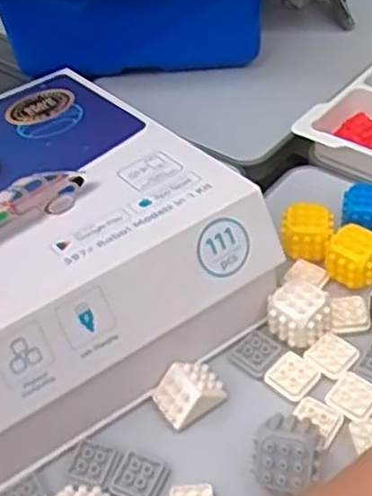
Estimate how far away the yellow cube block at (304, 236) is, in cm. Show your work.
Edge pixels: (307, 201), (307, 261)
Real span ≈ 4.3 cm
Span in pixels = 261 - 201 = 60 px
Focal length ≈ 720 px
Depth = focal length * real span / span in pixels = 720 * 4.3 / 60 = 51.6 cm
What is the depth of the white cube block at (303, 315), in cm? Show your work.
Edge pixels: (298, 280), (298, 349)
Real span ≈ 4.4 cm
Span in pixels = 349 - 280 = 69 px
Depth = focal length * real span / span in pixels = 720 * 4.4 / 69 = 45.9 cm
